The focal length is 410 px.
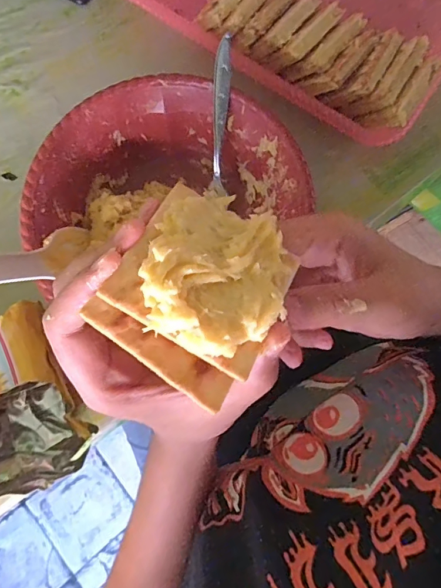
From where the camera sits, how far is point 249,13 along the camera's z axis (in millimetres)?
327

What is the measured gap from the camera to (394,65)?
1.063 ft

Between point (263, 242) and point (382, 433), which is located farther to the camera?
point (382, 433)

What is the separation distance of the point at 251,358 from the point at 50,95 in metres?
0.36

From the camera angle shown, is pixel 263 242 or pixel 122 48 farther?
pixel 122 48

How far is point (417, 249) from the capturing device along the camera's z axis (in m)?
0.79

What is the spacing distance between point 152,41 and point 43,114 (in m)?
0.13

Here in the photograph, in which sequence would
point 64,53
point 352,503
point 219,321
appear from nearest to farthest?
1. point 219,321
2. point 352,503
3. point 64,53

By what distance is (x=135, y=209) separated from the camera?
1.109 ft

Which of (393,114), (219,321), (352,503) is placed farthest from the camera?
(393,114)

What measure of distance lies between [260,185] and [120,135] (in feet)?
0.42

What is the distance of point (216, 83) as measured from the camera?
0.31 metres

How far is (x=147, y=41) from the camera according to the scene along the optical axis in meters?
0.39

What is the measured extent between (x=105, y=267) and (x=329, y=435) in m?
0.18

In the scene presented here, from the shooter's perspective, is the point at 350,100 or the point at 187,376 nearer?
the point at 187,376

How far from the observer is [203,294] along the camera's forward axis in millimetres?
151

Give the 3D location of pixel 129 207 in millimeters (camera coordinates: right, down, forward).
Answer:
(-75, -72, 333)

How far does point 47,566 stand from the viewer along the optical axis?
42.17 inches

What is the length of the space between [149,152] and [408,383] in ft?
0.92

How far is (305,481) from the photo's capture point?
24.5cm

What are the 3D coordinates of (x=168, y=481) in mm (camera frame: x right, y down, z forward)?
(-31, 107, 257)

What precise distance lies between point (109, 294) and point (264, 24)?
0.998 feet

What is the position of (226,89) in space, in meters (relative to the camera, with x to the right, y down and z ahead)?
(0.005, -0.162, 0.308)
